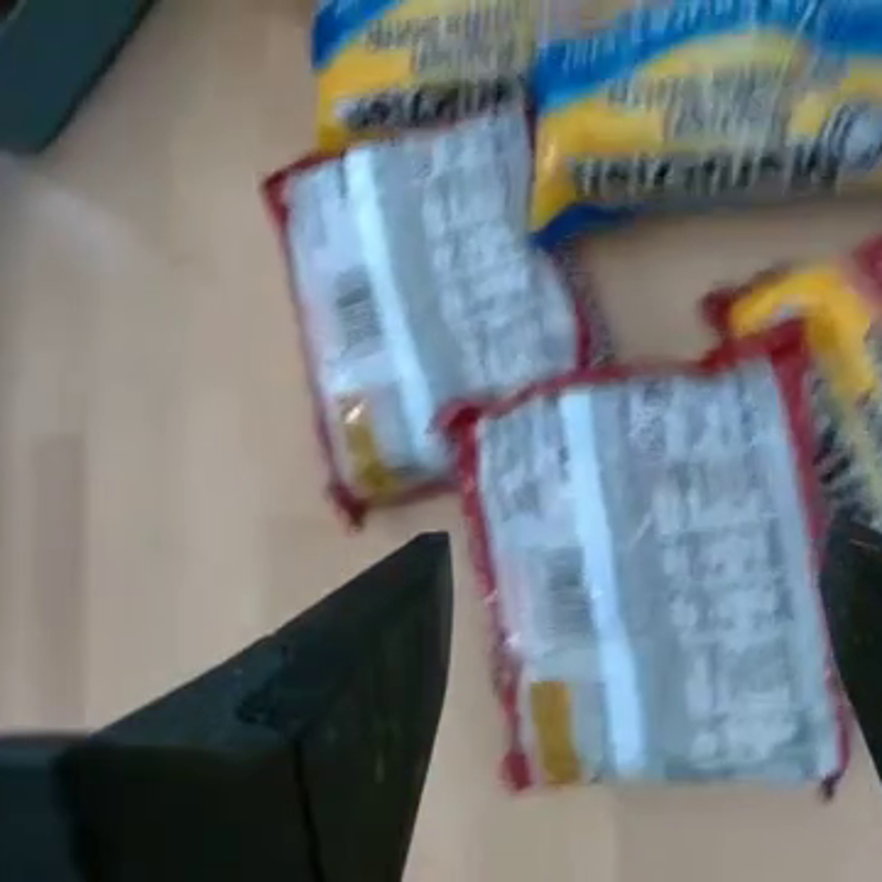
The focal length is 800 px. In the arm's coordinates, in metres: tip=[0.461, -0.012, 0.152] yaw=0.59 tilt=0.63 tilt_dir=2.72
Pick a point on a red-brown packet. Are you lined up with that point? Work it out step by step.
Red-brown packet: at (711, 572)
Where the gripper would land if it went straight down: (749, 577)
Offset right in the picture ≈ -0.011 m
Offset up in the picture ≈ 0.001 m
Picture right, in the arm's axes = (cos(yaw), sin(yaw)) = (cos(0.59), sin(0.59)) = (0.831, 0.556)
Picture up, in the arm's axes = (-sin(yaw), cos(yaw)) = (-0.556, 0.831)
Move = offset right × picture right + offset up × picture up = -0.011 × (0.831, 0.556) + 0.001 × (-0.556, 0.831) = (-0.010, -0.005) m
Goal = tip + move = (0.461, -0.012) + (-0.010, -0.005) = (0.451, -0.017) m
Distance to move = √((-0.010)² + (-0.005)²) = 0.011 m
Lined up (within 0.02 m)? 0.011 < 0.02, so yes
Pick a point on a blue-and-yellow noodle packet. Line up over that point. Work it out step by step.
Blue-and-yellow noodle packet: at (716, 101)
Where the gripper would land if it went straight down: (749, 577)
Offset right in the picture ≈ -0.004 m
Offset up in the picture ≈ 0.136 m
Picture right, in the arm's axes = (cos(yaw), sin(yaw)) = (cos(0.59), sin(0.59)) = (0.831, 0.556)
Picture up, in the arm's axes = (-sin(yaw), cos(yaw)) = (-0.556, 0.831)
Move = offset right × picture right + offset up × picture up = -0.004 × (0.831, 0.556) + 0.136 × (-0.556, 0.831) = (-0.079, 0.111) m
Goal = tip + move = (0.461, -0.012) + (-0.079, 0.111) = (0.382, 0.099) m
Distance to move = √((-0.079)² + 0.111²) = 0.136 m
Lined up already (within 0.02 m)? 0.136 ≥ 0.02, so no
